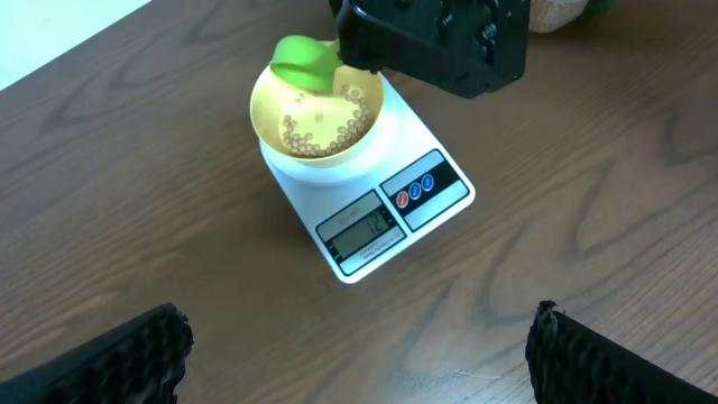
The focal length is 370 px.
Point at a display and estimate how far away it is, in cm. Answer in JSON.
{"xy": [373, 225], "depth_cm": 34.1}
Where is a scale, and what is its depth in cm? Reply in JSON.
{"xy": [373, 202], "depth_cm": 34.3}
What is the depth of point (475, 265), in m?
0.334
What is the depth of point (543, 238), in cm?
33.5
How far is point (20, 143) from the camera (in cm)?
44.4
